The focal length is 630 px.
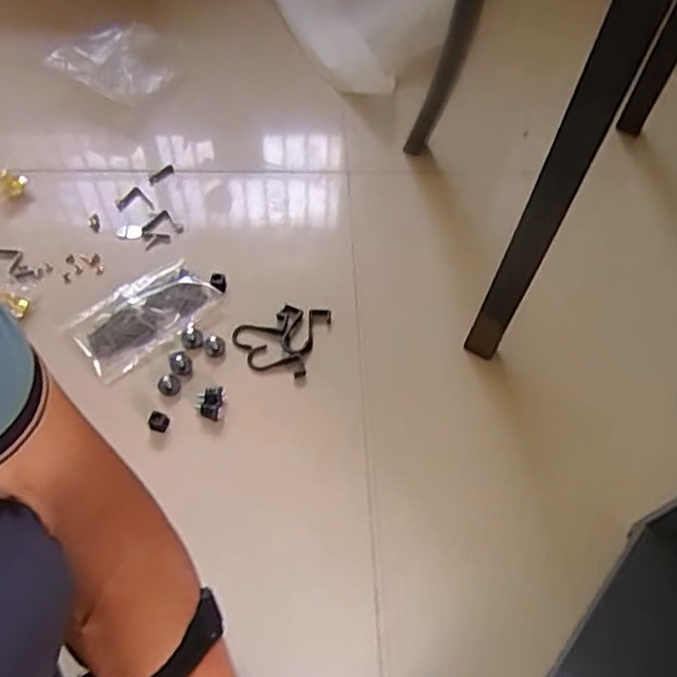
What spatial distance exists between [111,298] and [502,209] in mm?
453

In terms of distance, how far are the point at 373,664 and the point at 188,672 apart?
18.9 centimetres

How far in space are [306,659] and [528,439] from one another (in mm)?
350

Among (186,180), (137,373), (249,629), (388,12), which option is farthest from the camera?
(388,12)

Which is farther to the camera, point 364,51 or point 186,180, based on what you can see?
point 364,51

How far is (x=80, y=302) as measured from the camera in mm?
648

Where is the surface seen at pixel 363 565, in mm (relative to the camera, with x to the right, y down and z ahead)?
(21, 191, 531)

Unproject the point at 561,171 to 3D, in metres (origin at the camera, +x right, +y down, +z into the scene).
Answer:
(0.259, -0.193, 0.739)

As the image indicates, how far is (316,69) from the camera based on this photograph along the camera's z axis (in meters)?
0.864

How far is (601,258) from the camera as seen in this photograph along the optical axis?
2.569 feet

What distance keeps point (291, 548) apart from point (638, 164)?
0.645 m

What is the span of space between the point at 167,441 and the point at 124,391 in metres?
0.067

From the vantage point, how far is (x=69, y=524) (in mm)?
319

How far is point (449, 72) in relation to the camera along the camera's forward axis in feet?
2.386

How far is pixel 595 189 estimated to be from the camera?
781 mm

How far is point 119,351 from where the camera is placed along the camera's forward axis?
0.612 meters

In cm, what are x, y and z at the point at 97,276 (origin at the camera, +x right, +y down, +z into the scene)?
(-25.4, -6.5, 66.6)

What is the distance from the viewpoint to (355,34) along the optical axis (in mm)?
844

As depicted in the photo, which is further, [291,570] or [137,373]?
[137,373]

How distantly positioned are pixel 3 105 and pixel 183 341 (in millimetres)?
502

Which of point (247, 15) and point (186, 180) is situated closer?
point (186, 180)

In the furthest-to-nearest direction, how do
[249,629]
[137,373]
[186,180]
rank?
[186,180] → [137,373] → [249,629]

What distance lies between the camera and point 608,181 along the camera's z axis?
0.791 meters
